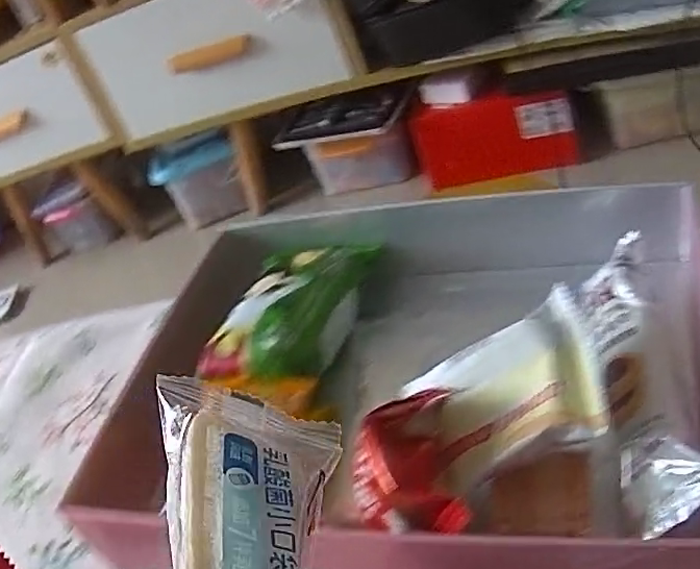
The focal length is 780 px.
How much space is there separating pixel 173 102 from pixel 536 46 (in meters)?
0.517

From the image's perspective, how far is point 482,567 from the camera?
23.2 cm

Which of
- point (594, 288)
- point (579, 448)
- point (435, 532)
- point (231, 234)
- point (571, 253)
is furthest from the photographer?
point (231, 234)

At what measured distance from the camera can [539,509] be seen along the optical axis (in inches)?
9.97

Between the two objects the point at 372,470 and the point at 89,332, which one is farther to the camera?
the point at 89,332

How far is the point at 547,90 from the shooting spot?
39.68 inches

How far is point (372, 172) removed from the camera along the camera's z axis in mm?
1162

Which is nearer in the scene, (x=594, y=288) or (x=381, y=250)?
(x=594, y=288)

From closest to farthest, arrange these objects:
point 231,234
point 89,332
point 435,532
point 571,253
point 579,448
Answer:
point 435,532
point 579,448
point 571,253
point 231,234
point 89,332

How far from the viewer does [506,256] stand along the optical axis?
39.0 cm

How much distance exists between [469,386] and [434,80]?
85.6 cm

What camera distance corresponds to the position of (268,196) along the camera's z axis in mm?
1240

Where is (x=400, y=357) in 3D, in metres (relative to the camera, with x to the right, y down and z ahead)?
(0.024, 0.034, 0.368)

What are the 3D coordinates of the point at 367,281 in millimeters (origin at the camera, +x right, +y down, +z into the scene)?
(9, -2, 421)

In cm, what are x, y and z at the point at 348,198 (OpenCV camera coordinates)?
(-0.1, -13.1, 118.6)

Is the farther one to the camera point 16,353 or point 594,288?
point 16,353

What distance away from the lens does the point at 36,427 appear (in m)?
0.408

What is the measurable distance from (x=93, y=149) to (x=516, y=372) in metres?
1.033

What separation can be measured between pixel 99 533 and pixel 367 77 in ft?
2.800

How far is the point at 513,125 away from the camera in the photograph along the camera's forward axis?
104.3 centimetres

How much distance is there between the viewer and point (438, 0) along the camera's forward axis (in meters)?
0.932

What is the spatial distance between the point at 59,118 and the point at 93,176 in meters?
0.127

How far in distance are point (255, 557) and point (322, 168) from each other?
42.57 inches
